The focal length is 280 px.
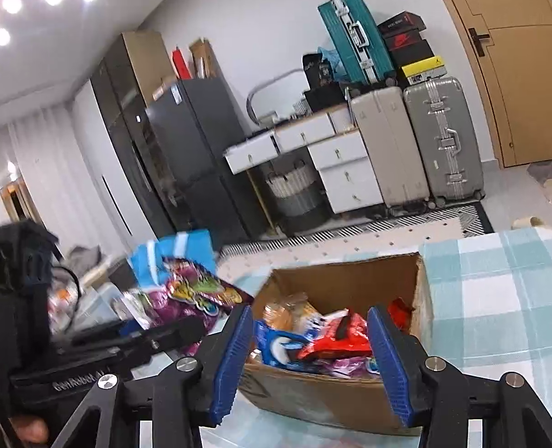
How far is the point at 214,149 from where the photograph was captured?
216.8 cm

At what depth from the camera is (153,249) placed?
665 millimetres

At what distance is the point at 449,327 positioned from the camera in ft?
0.875

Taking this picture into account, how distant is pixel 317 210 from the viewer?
6.691 ft

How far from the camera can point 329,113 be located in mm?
1632

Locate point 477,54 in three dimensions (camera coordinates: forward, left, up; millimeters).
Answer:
(1353, -1385, 1274)

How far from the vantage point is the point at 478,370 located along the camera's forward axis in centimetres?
19.7

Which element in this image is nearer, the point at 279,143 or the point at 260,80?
the point at 279,143

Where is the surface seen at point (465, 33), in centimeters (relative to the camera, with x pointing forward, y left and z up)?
(131.8, -128.8, 142.2)

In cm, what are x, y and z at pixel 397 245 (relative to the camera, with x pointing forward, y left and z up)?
(135.8, -62.7, -11.0)

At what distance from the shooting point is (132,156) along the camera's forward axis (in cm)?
265.6

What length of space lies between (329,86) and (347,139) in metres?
0.368

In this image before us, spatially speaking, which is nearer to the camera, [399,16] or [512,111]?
[399,16]

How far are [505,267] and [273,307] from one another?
32.9cm

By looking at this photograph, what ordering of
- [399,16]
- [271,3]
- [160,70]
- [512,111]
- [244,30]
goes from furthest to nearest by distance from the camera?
[160,70]
[244,30]
[271,3]
[512,111]
[399,16]

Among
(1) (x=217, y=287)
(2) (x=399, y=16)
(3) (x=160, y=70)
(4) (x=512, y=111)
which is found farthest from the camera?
(3) (x=160, y=70)

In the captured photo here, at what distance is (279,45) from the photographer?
198.1cm

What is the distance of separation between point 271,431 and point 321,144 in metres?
1.670

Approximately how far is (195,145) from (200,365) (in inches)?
89.64

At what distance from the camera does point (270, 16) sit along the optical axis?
1877mm

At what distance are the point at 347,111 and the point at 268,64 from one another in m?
0.962

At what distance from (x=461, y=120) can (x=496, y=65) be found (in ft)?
2.629

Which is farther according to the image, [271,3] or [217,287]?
[271,3]
